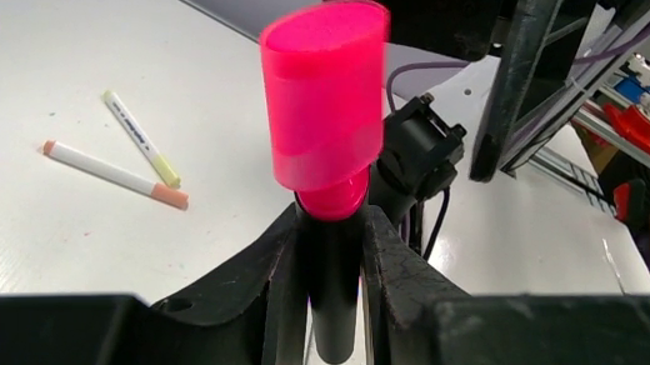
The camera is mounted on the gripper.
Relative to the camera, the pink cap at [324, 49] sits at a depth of 8 centimeters.
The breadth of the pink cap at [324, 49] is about 2 centimeters.
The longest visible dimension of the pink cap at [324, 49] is 4 centimeters.
